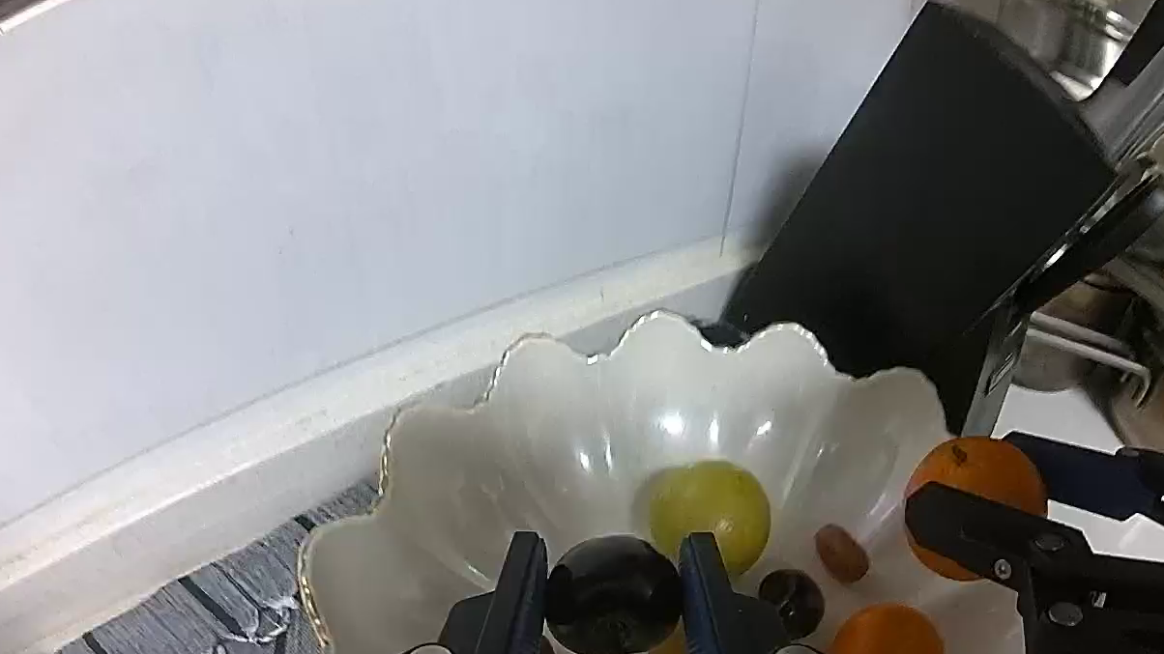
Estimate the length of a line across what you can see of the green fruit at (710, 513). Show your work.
Actual size ≈ 4.8 cm
Edges: (650, 496), (769, 530)
Apparent size = √((769 - 650)² + (530 - 496)²) = 124 px
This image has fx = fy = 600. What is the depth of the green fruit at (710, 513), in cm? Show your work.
Depth = focal length · actual size / apparent size = 600 · 4.8 / 124 = 23.2 cm
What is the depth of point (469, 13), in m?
0.19
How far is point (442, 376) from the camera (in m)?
0.27
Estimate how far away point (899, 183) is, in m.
0.23
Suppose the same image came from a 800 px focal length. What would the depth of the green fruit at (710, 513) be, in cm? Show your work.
Depth = focal length · actual size / apparent size = 800 · 4.8 / 124 = 31.0 cm
